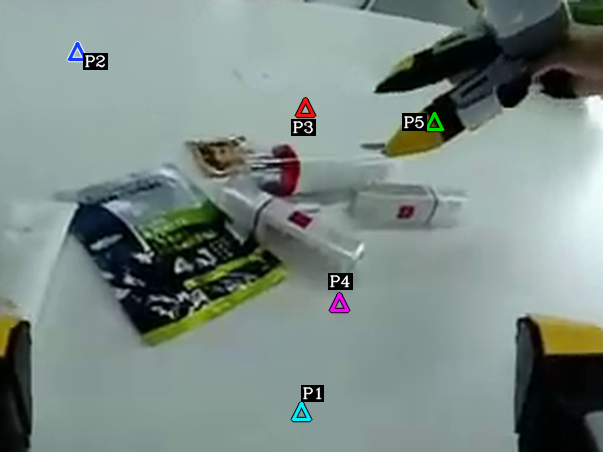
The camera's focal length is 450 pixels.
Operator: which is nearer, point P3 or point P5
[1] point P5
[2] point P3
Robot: 1
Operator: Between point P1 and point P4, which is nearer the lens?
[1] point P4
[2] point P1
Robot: 2
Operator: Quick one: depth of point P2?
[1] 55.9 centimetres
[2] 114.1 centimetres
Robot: 1
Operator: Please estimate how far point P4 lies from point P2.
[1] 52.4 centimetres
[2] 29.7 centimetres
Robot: 1
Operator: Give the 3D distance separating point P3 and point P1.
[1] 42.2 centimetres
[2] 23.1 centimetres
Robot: 1
